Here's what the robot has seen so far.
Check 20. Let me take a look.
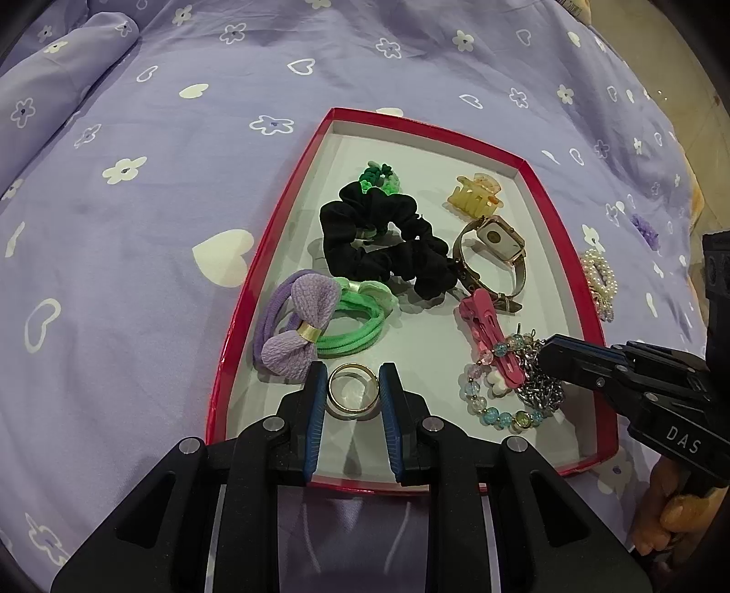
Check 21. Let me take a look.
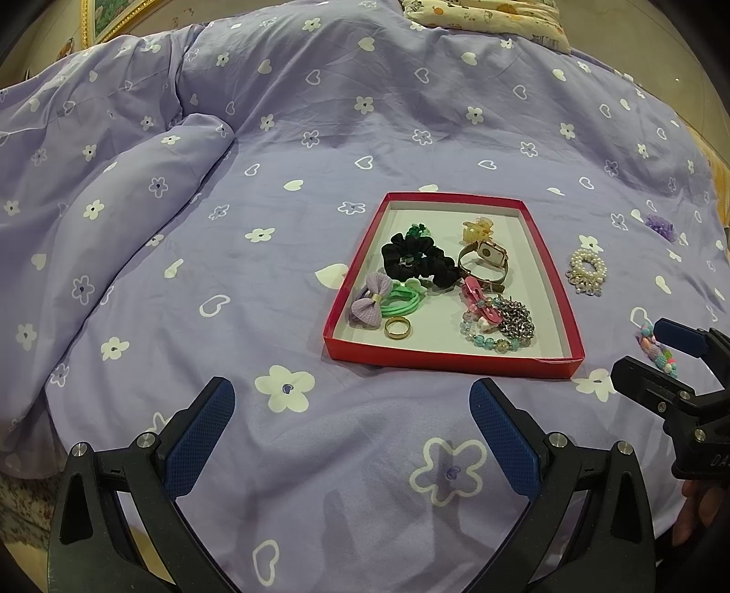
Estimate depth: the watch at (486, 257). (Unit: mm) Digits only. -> 293
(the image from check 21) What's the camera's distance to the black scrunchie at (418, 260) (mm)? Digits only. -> 295
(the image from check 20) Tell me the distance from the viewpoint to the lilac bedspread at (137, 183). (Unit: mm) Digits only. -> 159
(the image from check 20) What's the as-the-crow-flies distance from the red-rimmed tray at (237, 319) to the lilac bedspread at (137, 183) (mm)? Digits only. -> 163
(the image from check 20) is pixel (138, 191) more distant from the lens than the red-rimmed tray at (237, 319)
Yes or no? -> Yes.
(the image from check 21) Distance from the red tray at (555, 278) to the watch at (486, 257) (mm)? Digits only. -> 86
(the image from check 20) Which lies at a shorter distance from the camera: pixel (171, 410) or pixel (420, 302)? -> pixel (171, 410)
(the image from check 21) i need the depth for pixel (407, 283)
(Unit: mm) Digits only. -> 271
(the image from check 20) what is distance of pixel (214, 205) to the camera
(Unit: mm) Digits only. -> 162
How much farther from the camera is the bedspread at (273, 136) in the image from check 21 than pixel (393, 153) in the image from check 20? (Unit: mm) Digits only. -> 322
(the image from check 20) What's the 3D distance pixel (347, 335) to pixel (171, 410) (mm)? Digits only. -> 91
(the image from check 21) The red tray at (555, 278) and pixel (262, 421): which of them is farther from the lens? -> red tray at (555, 278)
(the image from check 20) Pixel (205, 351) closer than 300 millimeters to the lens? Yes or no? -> Yes.
